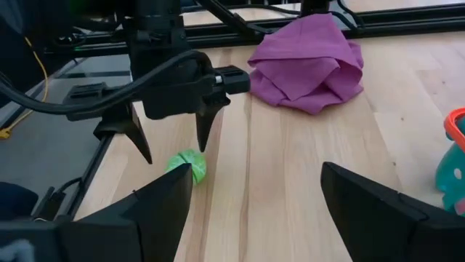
- Need depth of the purple cloth at [306, 61] from the camera.
A. 0.361 m
B. 0.202 m
C. 0.113 m
- A.
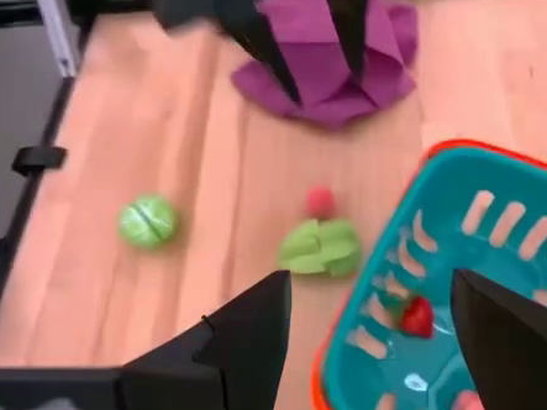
- Need depth of the small round pink toy fruit at [320, 204] from the camera.
A. 0.817 m
B. 0.373 m
C. 1.787 m
- B.
